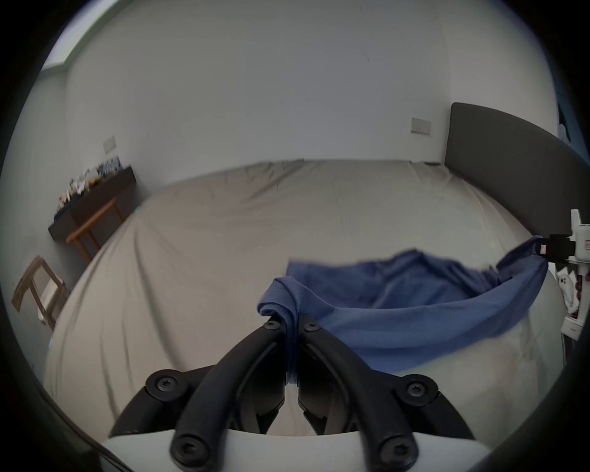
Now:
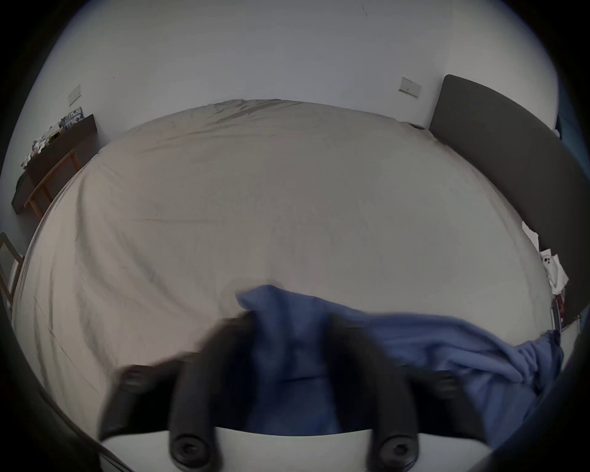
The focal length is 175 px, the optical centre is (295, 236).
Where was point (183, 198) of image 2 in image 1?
[238, 288]
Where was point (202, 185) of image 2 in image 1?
[250, 277]
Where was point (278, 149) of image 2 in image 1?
[303, 239]
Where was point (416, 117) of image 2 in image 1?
[430, 154]
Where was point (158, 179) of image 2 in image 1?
[214, 265]
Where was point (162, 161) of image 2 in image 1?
[212, 244]
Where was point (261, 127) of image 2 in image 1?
[289, 208]
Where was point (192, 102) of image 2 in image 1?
[225, 164]
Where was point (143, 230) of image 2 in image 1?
[212, 311]
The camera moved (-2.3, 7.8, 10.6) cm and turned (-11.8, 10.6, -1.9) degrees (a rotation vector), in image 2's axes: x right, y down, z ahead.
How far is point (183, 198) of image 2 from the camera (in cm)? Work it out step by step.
Same point in image 1: (238, 288)
Lens distortion: too large to triangulate
Estimated depth ≈ 18.7 cm
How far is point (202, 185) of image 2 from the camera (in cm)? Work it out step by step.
Same point in image 1: (250, 277)
Lens distortion: too large to triangulate
Estimated depth ≈ 20.5 cm
